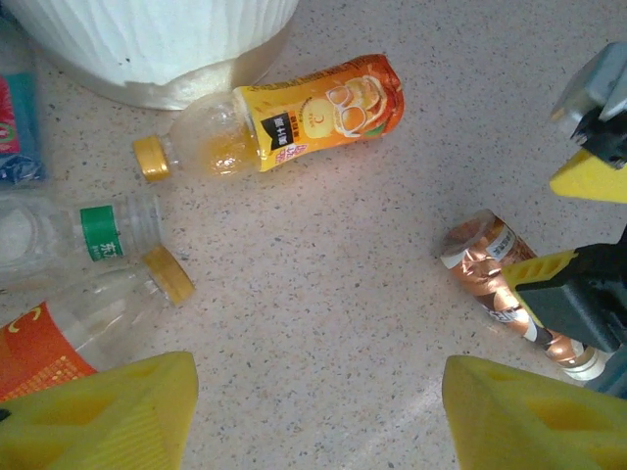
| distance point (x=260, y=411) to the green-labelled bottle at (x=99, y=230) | 166 mm. |
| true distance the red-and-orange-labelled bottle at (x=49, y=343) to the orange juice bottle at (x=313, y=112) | 216 mm. |
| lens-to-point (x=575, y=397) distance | 68 mm. |
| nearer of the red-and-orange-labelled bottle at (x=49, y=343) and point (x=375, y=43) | The red-and-orange-labelled bottle at (x=49, y=343). |
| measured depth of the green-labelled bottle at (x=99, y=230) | 238 mm. |
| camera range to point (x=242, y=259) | 296 mm. |
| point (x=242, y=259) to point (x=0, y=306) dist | 164 mm. |
